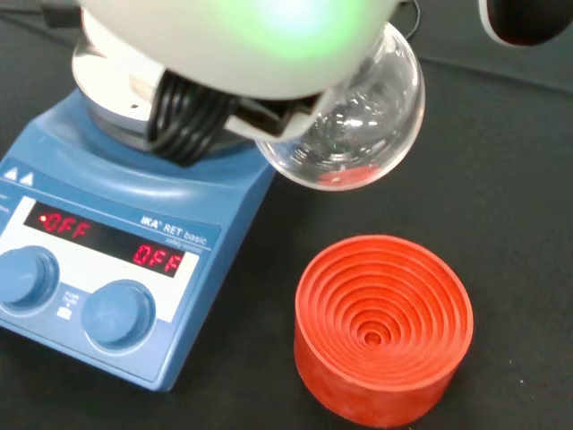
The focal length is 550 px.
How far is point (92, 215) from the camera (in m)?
0.33
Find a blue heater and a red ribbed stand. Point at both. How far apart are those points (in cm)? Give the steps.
Blue heater: pixel (117, 270), depth: about 31.5 cm
Red ribbed stand: pixel (384, 327), depth: about 33.4 cm
Gap across the image: about 16.1 cm
Depth gap = 33.4 - 31.5 = 1.9 cm
Distance = sqrt(gap across the image^2 + depth gap^2) = sqrt(16.1^2 + 1.9^2) = 16.2 cm
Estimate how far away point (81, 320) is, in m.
0.29
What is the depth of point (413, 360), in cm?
30.1
